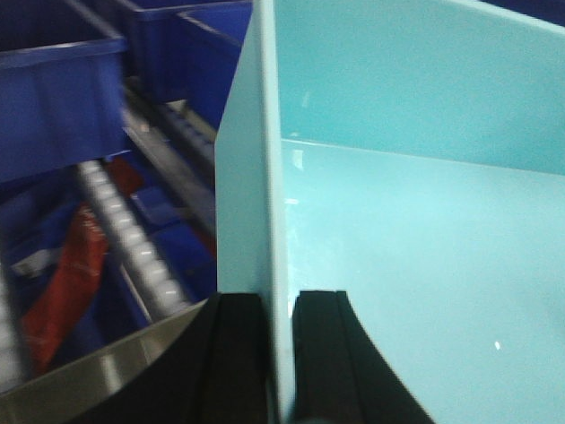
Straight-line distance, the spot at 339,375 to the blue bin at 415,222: 18.1 centimetres.
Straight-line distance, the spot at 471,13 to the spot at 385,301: 14.2 centimetres.
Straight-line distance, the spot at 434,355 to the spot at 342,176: 10.2 centimetres.
